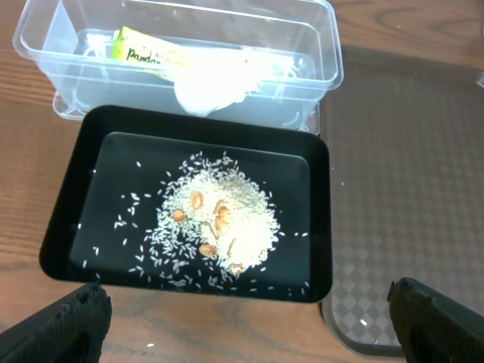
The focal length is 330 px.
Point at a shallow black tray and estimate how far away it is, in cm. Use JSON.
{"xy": [126, 136], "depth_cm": 38.4}
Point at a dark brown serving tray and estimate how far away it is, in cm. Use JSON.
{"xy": [442, 222], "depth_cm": 39.7}
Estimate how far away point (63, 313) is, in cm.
7.3
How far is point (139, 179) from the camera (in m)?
0.37
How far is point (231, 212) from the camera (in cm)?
35.9
